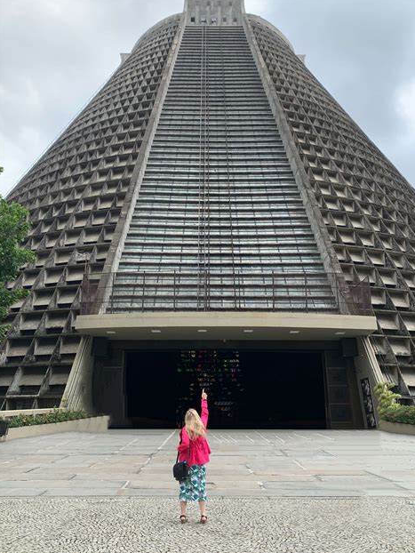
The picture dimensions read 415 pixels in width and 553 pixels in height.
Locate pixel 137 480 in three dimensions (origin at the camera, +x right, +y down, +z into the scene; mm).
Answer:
(-1365, 3964, 8454)

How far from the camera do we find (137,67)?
53.6m

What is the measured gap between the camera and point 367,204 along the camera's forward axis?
108 feet

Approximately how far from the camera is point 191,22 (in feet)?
220

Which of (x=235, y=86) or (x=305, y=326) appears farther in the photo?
(x=235, y=86)

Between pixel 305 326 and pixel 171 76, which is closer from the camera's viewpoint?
pixel 305 326

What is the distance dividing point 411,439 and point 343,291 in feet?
29.6

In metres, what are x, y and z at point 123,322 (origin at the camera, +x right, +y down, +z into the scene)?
(-4.04, 2.19, 20.85)

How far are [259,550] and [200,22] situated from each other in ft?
246

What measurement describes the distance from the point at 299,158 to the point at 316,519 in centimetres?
3166

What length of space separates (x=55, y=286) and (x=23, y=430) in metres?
11.4

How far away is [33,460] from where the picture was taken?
11024mm

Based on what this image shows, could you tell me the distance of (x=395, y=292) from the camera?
87.7ft

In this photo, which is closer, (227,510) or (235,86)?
(227,510)

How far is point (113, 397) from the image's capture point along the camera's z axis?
24.1m

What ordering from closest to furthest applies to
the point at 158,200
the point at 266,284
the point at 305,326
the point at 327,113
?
1. the point at 305,326
2. the point at 266,284
3. the point at 158,200
4. the point at 327,113

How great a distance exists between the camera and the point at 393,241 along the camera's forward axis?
30622 mm

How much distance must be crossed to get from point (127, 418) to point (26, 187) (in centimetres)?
2560

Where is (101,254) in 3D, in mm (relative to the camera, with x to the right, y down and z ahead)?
(-6652, -1368, 27419)

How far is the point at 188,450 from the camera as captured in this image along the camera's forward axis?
603 centimetres

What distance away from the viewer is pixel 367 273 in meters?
27.4

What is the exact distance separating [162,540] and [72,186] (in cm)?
3327

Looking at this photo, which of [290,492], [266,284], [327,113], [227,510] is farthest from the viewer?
[327,113]
